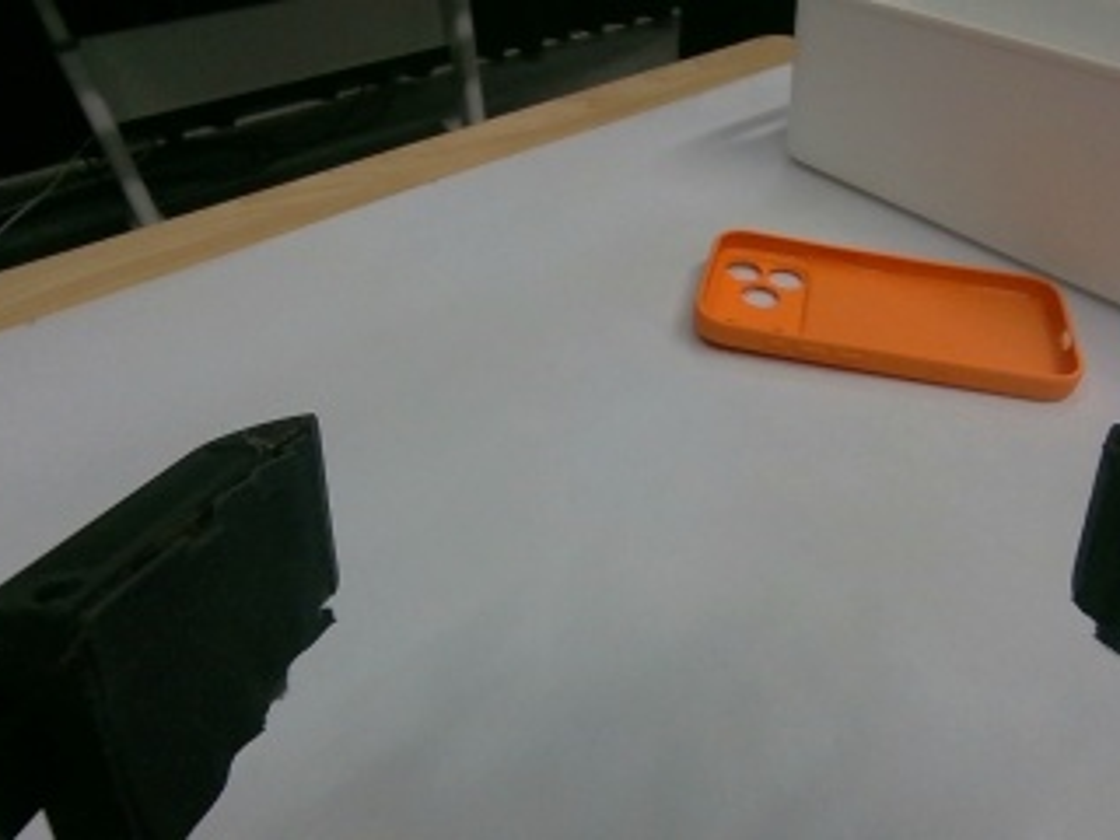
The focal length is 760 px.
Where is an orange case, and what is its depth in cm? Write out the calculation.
Position in the image: (876, 313)
Endpoints: (700, 284), (1076, 344)
Size in the image = √((1076 − 700)² + (344 − 284)²) = 381 px
Physical size ≈ 15.6 cm
Distance from the camera = focal length × physical size ÷ size in the image = 760 × 15.6 ÷ 381 = 31.1 cm
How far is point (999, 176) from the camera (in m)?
0.343
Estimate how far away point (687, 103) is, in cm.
50.2
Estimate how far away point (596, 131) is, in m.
0.470
